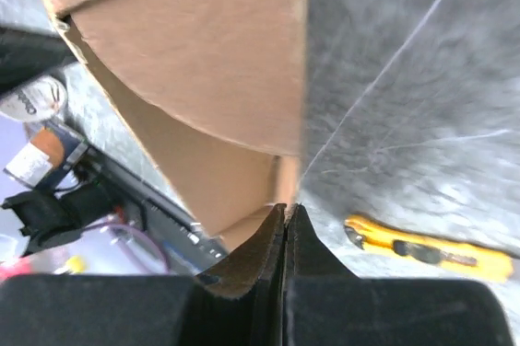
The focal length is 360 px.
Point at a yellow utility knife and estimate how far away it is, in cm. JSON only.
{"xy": [489, 264], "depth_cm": 25.9}
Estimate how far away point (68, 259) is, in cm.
93.1
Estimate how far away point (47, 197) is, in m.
0.537
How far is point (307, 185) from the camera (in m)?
0.338
